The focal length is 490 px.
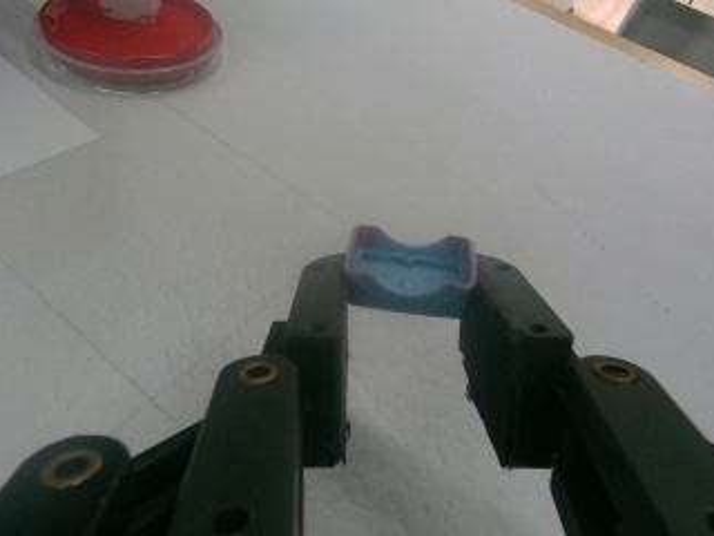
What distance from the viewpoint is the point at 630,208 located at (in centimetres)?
22.8

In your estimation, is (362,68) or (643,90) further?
(643,90)

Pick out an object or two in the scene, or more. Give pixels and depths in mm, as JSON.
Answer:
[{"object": "blue cap", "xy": [409, 271], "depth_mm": 86}]

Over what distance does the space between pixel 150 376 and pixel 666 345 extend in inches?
6.95

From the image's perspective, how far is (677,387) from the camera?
6.52 inches

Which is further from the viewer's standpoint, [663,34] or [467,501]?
[663,34]

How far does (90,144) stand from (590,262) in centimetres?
20.5

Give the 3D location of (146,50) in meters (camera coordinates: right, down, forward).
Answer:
(-0.092, -0.095, 0.212)

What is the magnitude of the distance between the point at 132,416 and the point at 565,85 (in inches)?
11.61

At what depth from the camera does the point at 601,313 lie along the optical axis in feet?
0.595

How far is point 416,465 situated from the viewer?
0.132m

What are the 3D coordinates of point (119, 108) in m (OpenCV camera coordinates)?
(-0.100, -0.068, 0.205)

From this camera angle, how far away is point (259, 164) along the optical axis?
199 millimetres

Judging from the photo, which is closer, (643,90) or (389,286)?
(389,286)

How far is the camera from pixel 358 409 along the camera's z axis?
14.0 cm

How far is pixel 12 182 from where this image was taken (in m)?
0.169

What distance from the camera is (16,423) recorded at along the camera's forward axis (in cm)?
12.0

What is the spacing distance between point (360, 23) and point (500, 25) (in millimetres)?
107
